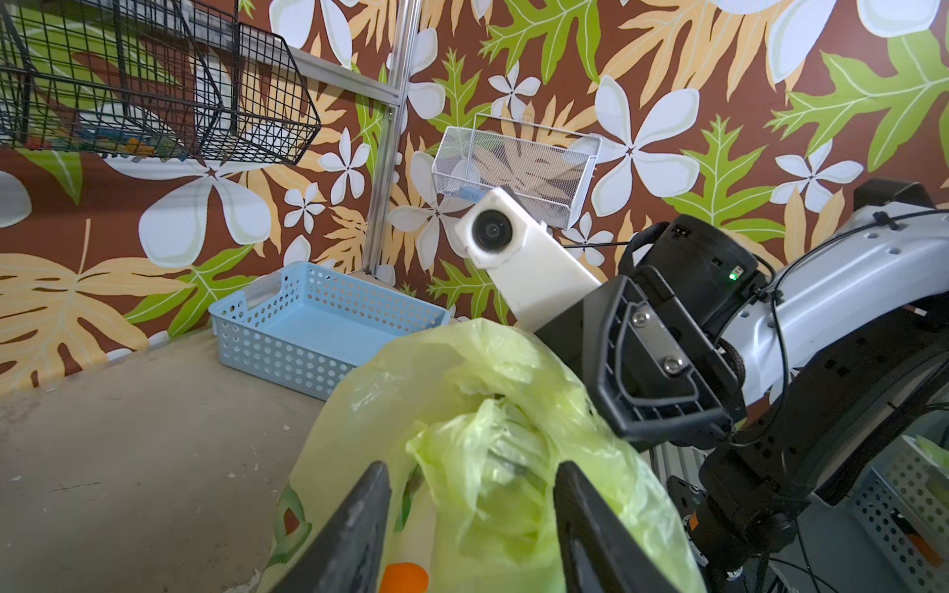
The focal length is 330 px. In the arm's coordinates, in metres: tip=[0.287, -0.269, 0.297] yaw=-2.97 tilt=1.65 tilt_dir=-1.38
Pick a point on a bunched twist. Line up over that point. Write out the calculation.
Bunched twist: pixel (493, 451)
Going straight down, the gripper lands at: (472, 482)
Gap right in the image ≈ 0.006 m
Gap up in the image ≈ 0.010 m
Image right, in the arm's axes = (cos(yaw), sin(yaw)) = (cos(-2.97), sin(-2.97)) = (-0.985, -0.171)
Image up, in the arm's axes = (-sin(yaw), cos(yaw)) = (0.171, -0.985)
Move = gap right * image right + gap up * image up = 0.006 * (-0.985, -0.171) + 0.010 * (0.171, -0.985) = (-0.004, -0.011) m
Target = tip + move = (0.287, -0.269) + (-0.004, -0.011) = (0.283, -0.280) m
Distance to move = sqrt((-0.004)^2 + (-0.011)^2) = 0.012 m
Lined up already (within 0.02 m)? 0.012 < 0.02, so yes
